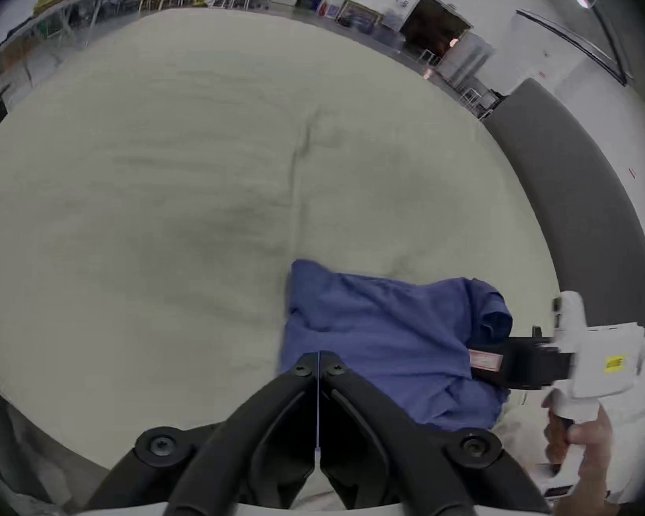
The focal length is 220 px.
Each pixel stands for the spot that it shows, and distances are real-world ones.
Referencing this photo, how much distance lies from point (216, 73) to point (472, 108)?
610.4cm

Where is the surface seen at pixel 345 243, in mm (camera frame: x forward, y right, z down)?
(244, 25, -16)

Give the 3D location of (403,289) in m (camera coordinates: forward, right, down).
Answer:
(0.230, 0.088, 0.034)

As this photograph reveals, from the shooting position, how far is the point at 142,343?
0.447 feet

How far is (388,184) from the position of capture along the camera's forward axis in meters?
0.313

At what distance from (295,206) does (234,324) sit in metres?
0.135

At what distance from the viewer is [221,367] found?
0.512 feet

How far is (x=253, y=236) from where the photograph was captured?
20.7 centimetres

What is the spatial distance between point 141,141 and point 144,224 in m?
0.127

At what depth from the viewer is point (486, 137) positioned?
83.0cm

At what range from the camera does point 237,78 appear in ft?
0.968

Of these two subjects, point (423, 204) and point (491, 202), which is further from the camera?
point (491, 202)

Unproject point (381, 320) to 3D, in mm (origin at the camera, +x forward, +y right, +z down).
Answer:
(215, 60, 63)

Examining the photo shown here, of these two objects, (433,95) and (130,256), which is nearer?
(130,256)

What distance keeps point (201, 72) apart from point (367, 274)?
1.467 ft

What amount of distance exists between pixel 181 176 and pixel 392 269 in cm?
26.1

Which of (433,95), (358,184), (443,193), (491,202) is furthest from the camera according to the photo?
(433,95)

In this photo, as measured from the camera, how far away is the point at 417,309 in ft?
0.737

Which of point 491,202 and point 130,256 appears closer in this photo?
point 130,256

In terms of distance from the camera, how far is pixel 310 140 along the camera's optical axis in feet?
0.941

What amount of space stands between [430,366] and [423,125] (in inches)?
21.99

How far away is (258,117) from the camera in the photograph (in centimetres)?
27.1

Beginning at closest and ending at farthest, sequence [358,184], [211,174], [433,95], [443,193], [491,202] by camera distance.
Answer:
1. [211,174]
2. [358,184]
3. [443,193]
4. [491,202]
5. [433,95]
